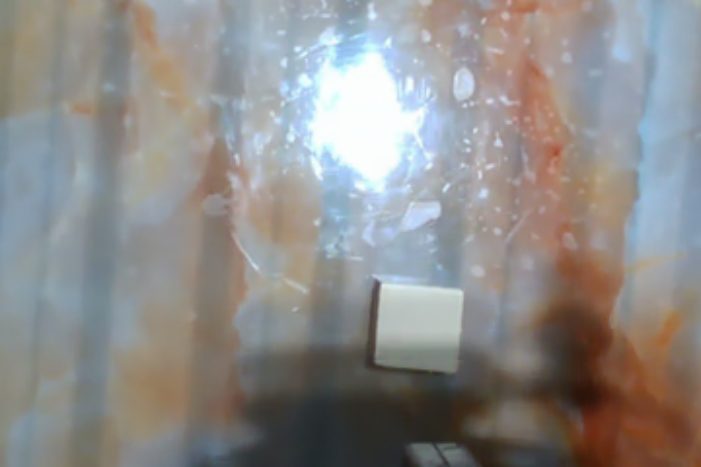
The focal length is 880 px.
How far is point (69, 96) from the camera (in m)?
0.344
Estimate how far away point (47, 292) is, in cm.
34.7
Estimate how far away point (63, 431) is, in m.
0.348
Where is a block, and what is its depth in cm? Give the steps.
Pixel: (415, 325)
Endpoints: (411, 369), (418, 284)
Apparent size = √((418 − 411)² + (369 − 284)²) = 85 px
Actual size ≈ 3.0 cm
Depth = focal length × actual size ÷ apparent size = 880 × 3.0 ÷ 85 = 31.1 cm
